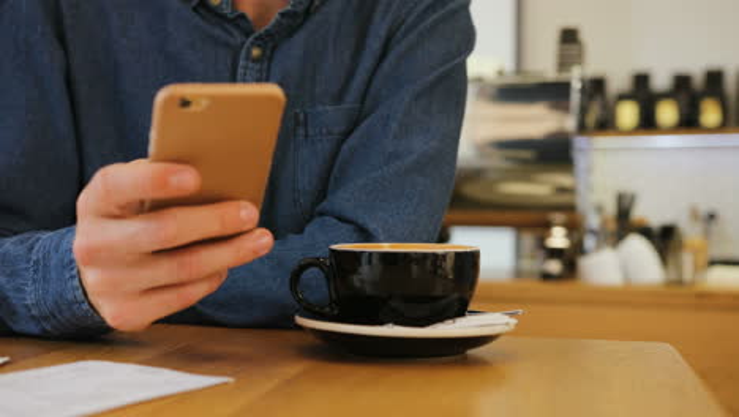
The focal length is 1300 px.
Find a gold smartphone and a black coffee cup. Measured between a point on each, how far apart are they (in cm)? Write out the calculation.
Gold smartphone: at (218, 138), depth: about 74.2 cm
Black coffee cup: at (393, 283), depth: about 82.5 cm
Gap in the image plane: about 13.5 cm
Depth gap = 82.5 - 74.2 = 8.3 cm
Straight-line distance = sqrt(gap in the image plane^2 + depth gap^2) = sqrt(13.5^2 + 8.3^2) = 15.8 cm
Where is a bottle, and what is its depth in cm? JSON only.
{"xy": [556, 250], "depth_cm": 246.5}
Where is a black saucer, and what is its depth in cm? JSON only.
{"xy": [403, 338], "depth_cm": 81.5}
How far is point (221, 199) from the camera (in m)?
0.787
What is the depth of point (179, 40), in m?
1.230
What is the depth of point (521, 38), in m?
3.015
